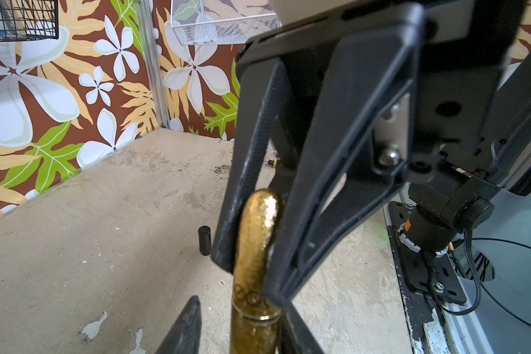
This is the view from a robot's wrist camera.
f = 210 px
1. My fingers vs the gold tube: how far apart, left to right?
right by 5 mm
